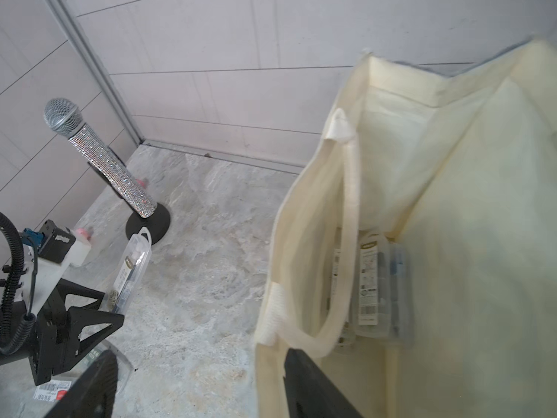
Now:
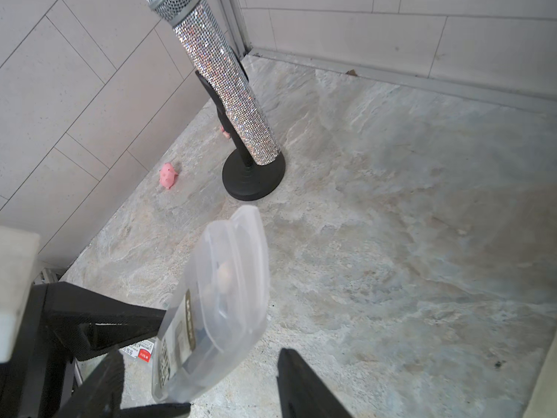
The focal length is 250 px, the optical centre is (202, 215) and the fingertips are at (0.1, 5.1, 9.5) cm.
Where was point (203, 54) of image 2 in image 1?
[90, 153]
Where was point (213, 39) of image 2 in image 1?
[95, 144]
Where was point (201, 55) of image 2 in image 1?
[89, 153]
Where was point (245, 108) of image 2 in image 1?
[123, 182]
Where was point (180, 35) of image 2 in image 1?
[73, 143]
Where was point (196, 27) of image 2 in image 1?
[82, 138]
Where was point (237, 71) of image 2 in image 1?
[115, 161]
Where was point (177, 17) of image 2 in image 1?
[69, 134]
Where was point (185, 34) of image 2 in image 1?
[76, 142]
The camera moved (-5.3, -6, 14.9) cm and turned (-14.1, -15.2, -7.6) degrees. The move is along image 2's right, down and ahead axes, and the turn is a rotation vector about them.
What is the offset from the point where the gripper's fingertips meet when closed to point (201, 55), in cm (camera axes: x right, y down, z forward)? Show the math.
In image 1: (89, 153)
Lens distortion: small
Without the rotation = (89, 153) rotated by (14.1, 15.2, 7.6) degrees = (168, 79)
Shift in x = 168 - 201 = -33 px
Pixels from centre = 168 - 202 = -34 px
Depth = (focal length × move right - pixels from centre × move ahead) / shift = (250 × (-5.3) - (-34) × 14.9) / (-33) = (-1325 - (-506.6)) / (-33) = -818.4 / (-33) = 24.8 cm
Right of the camera ≈ 0.0 cm
Down from the camera ≈ -14.8 cm
From the fingertips = (right, down, depth) - fingertips = (0.0, -14.8, 24.8) - (0.1, 5.1, 9.5) = (-0.1, -19.9, 15.3) cm
Would the fingertips close on that exact spot? no
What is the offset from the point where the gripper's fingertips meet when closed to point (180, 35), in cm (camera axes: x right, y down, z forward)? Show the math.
In image 1: (73, 143)
Lens distortion: small, but non-square pixels can throw off triangulation
Depth by eye ≈ 24.3 cm
Right of the camera ≈ -2.2 cm
Down from the camera ≈ -16.4 cm
From the fingertips = (right, down, depth) - fingertips = (-2.2, -16.4, 24.3) - (0.1, 5.1, 9.5) = (-2.3, -21.5, 14.8) cm
Would the fingertips close on that exact spot? no
